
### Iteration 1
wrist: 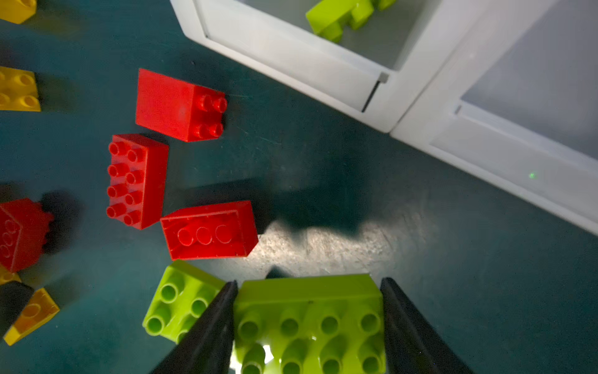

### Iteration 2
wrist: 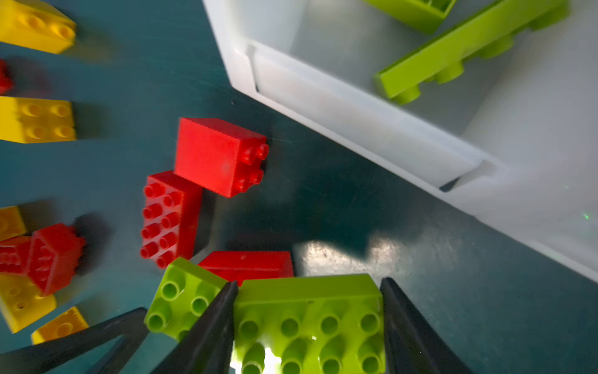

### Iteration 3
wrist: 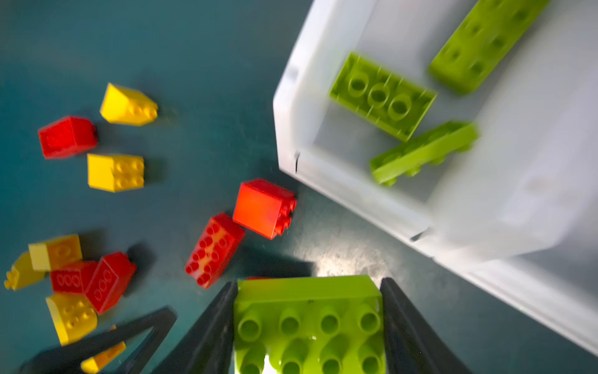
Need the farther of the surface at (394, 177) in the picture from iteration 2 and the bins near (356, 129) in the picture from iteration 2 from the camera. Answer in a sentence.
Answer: Of the surface at (394, 177) in the picture from iteration 2 and the bins near (356, 129) in the picture from iteration 2, the one farther from the camera is the surface at (394, 177) in the picture from iteration 2.
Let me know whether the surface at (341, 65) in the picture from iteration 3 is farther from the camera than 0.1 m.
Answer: Yep
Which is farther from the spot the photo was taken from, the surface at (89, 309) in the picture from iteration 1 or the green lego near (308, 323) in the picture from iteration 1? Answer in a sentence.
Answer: Between the surface at (89, 309) in the picture from iteration 1 and the green lego near (308, 323) in the picture from iteration 1, the one lying at greater depth is the surface at (89, 309) in the picture from iteration 1.
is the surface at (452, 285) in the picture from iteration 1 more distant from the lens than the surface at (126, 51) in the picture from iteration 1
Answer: Nope
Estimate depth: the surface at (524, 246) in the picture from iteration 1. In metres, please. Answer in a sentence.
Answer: The surface at (524, 246) in the picture from iteration 1 lies at roughly 0.125 m from the camera.
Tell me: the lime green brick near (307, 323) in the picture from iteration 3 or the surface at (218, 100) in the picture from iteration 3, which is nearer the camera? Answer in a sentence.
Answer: When the lime green brick near (307, 323) in the picture from iteration 3 and the surface at (218, 100) in the picture from iteration 3 are compared by distance to the camera, the closer is the lime green brick near (307, 323) in the picture from iteration 3.
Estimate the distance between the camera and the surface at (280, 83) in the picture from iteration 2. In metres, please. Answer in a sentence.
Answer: The camera is separated from the surface at (280, 83) in the picture from iteration 2 by 0.086 m.
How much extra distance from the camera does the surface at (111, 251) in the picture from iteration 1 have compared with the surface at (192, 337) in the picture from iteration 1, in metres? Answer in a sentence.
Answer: The additional distance from the camera to the surface at (111, 251) in the picture from iteration 1, beyond the surface at (192, 337) in the picture from iteration 1, is 0.141 m.
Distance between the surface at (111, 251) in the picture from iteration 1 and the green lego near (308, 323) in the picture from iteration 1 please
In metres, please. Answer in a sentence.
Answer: From the surface at (111, 251) in the picture from iteration 1 to the green lego near (308, 323) in the picture from iteration 1 it is 0.225 m.
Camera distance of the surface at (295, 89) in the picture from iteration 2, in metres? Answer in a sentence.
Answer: The photo places the surface at (295, 89) in the picture from iteration 2 at a depth of 0.085 m.
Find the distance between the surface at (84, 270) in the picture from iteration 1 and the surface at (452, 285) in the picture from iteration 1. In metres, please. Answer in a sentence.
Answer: The direct distance between the surface at (84, 270) in the picture from iteration 1 and the surface at (452, 285) in the picture from iteration 1 works out to 0.336 m.
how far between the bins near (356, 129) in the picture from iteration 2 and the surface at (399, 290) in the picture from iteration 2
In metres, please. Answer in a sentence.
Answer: The actual distance between the bins near (356, 129) in the picture from iteration 2 and the surface at (399, 290) in the picture from iteration 2 is close to 0.062 m.
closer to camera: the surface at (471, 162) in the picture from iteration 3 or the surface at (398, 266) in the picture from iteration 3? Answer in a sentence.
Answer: Of the surface at (471, 162) in the picture from iteration 3 and the surface at (398, 266) in the picture from iteration 3, nearest the camera position is the surface at (471, 162) in the picture from iteration 3.
